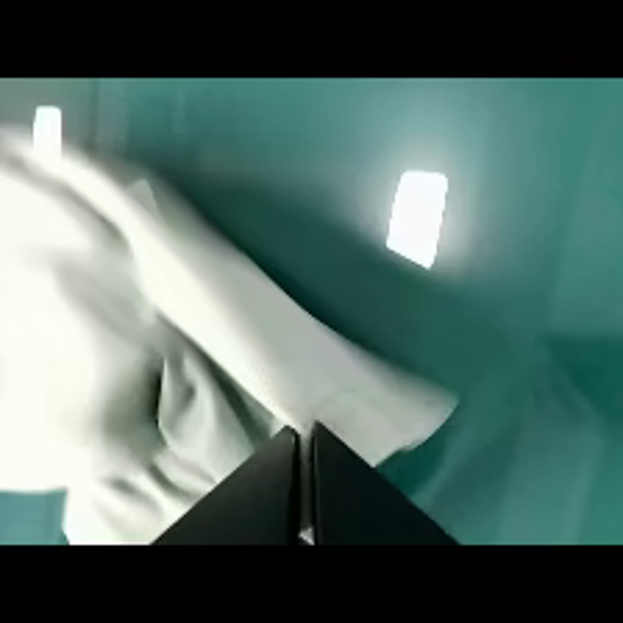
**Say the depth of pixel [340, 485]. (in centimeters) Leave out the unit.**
12.9

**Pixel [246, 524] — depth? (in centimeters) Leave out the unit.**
11.0

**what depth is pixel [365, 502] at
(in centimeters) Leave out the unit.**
12.0

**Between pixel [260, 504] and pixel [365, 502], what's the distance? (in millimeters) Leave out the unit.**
20

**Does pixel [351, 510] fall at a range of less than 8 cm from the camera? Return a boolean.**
false

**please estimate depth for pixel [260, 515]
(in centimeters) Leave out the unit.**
11.3

